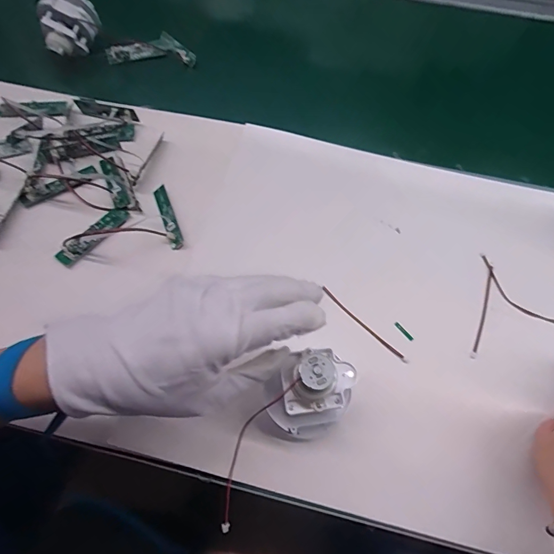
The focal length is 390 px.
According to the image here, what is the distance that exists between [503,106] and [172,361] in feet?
4.82

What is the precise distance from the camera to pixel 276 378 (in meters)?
0.29

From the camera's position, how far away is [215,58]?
4.830 feet

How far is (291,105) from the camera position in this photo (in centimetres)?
160.2

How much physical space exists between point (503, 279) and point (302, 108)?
1438 millimetres

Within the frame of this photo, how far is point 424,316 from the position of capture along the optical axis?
372 mm

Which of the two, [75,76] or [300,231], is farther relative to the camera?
[75,76]

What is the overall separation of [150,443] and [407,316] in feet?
0.84

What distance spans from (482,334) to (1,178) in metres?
0.54

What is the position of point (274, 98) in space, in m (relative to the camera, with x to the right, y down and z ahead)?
(-0.008, -0.723, 1.562)

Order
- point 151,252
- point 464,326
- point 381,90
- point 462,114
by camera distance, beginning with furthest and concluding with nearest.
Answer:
point 381,90, point 462,114, point 151,252, point 464,326

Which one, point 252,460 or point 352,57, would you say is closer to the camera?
point 252,460

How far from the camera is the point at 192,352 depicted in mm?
212

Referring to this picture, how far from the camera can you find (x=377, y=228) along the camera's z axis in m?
0.42

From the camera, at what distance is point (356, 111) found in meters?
1.69

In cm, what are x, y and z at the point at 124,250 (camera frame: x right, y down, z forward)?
(-15.6, -2.7, 39.9)

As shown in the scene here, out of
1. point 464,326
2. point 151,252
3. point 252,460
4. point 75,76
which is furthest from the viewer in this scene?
point 75,76

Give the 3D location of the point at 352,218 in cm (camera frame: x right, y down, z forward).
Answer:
(8.4, -6.5, 42.7)

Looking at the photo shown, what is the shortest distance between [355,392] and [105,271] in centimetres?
27.6

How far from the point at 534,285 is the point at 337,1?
1303mm

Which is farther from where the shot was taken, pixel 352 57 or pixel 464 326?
pixel 352 57

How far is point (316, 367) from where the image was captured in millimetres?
259

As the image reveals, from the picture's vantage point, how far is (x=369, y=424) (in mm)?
332
